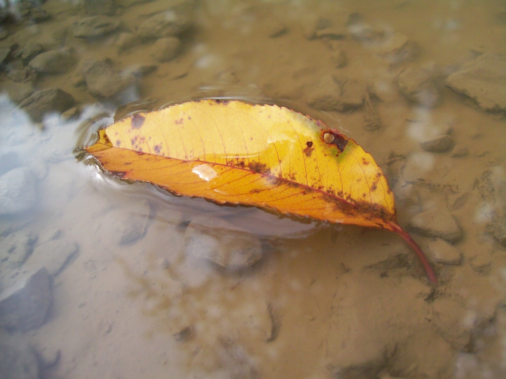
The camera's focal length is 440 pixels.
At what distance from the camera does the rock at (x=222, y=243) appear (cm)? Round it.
about 11 cm
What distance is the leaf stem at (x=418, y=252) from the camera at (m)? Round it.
about 0.10 m
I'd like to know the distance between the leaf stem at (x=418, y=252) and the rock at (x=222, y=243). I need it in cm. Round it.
about 5 cm
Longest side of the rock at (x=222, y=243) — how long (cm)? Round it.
about 2 cm
